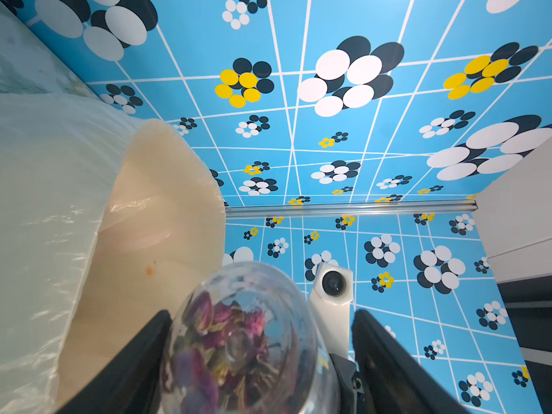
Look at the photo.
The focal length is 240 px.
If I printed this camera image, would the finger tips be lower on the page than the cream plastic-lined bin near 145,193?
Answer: Yes.
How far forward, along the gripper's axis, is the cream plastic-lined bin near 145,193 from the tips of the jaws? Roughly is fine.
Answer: 17 centimeters.
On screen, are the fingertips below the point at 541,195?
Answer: Yes.
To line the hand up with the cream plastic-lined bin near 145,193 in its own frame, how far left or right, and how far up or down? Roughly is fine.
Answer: Left by 12 centimeters, down by 4 centimeters.
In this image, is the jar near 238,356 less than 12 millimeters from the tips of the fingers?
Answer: No.
